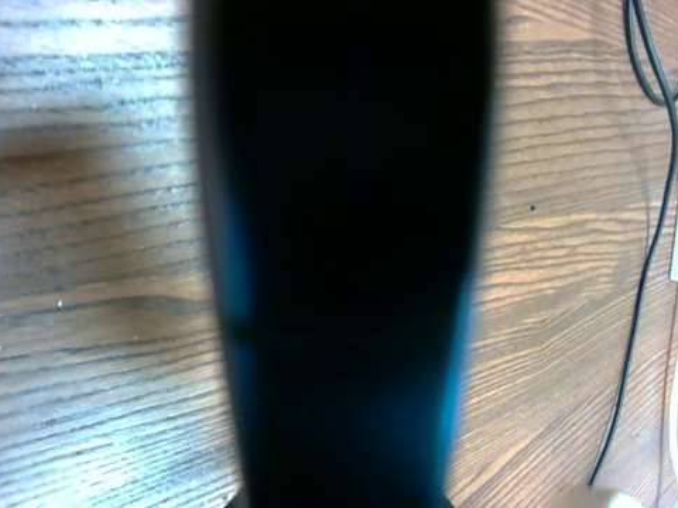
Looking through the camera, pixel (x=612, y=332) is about 392 mm away.
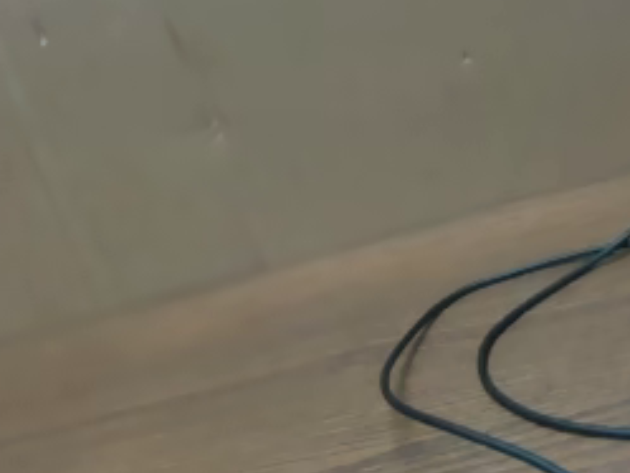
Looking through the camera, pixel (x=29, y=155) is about 654 mm away.
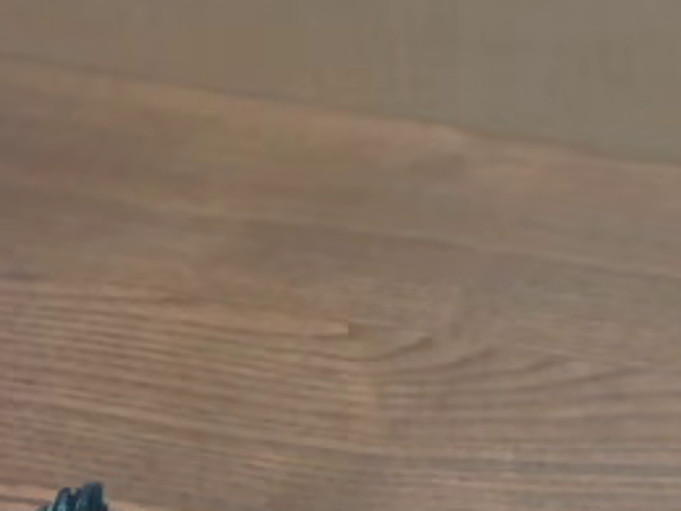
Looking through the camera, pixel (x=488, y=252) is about 474 mm away.
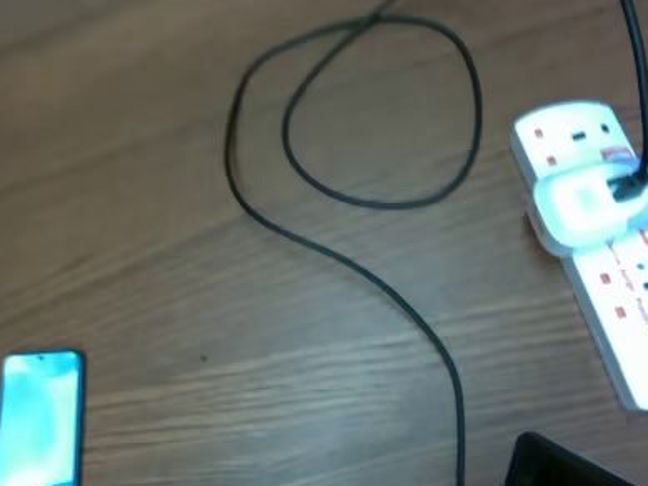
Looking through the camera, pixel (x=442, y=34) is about 465 mm away.
